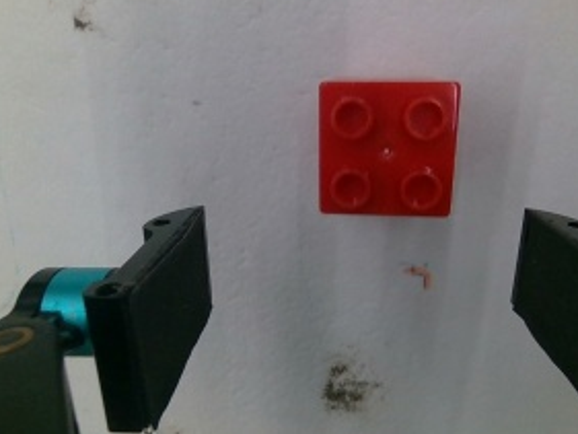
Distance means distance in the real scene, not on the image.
- Euclidean pixel (x=165, y=124)–pixel (x=239, y=251): 5 cm.
- pixel (x=165, y=124) camera depth: 15 cm.
- pixel (x=457, y=165) depth (from camera): 14 cm.
- pixel (x=457, y=165) to pixel (x=210, y=239) straight line: 9 cm.
- measured depth of pixel (x=511, y=120): 13 cm.
- pixel (x=175, y=235) vs pixel (x=95, y=33) farther: Pixel (x=95, y=33).
